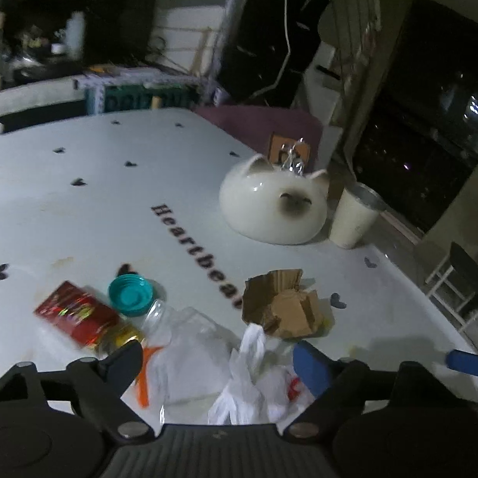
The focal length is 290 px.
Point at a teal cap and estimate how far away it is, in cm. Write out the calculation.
Location: (130, 294)
Edge pixels: (109, 296), (153, 293)
Size in pixels = √((153 − 109)² + (296 − 293)²) = 44 px
Physical size ≈ 4.9 cm
Distance = focal length × physical size / size in pixels = 290 × 4.9 / 44 = 32.3 cm
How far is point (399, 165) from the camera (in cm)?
201.1
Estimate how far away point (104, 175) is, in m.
0.469
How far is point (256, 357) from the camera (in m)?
0.237
